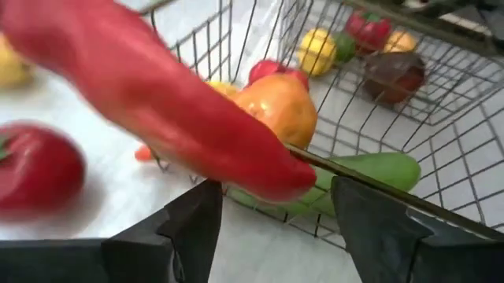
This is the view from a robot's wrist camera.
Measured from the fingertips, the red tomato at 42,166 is 0.148 metres away.
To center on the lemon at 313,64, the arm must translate right.
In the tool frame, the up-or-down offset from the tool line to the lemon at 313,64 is 0.040 metres up.
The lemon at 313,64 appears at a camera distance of 0.329 metres.
